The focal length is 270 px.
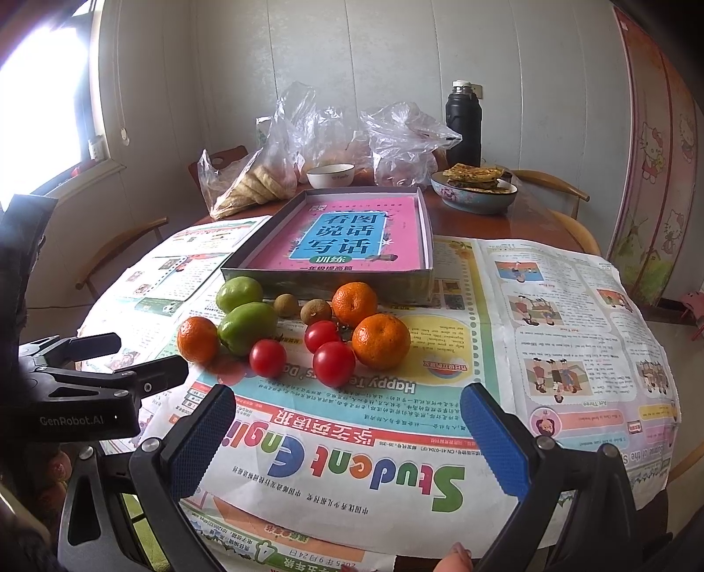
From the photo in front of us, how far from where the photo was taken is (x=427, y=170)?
20.34 inches

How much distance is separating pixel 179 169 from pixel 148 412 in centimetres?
137.6

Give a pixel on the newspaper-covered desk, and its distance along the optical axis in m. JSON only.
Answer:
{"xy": [550, 308], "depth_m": 0.234}

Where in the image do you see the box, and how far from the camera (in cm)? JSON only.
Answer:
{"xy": [335, 277], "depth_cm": 24.8}

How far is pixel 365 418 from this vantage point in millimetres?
171

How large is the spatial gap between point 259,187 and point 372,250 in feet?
1.248

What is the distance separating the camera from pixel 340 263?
1.021ft

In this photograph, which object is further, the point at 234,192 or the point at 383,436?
the point at 234,192

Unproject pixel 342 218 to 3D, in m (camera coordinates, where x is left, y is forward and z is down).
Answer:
(0.011, 0.431, -0.149)

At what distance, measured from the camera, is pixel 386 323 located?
0.193 metres

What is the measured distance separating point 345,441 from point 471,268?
24.7 cm

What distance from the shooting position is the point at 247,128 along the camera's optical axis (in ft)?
3.741

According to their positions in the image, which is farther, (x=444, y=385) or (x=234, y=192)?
(x=234, y=192)

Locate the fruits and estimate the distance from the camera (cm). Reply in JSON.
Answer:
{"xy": [321, 336], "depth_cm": 20.7}

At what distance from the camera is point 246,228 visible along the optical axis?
48.2cm

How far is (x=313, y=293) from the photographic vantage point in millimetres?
269

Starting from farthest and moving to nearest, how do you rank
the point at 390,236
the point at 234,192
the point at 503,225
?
1. the point at 234,192
2. the point at 503,225
3. the point at 390,236

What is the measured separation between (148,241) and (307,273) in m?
1.084

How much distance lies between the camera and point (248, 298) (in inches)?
9.72

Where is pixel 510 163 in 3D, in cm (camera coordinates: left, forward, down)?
(-78.2, 99.9, -69.6)
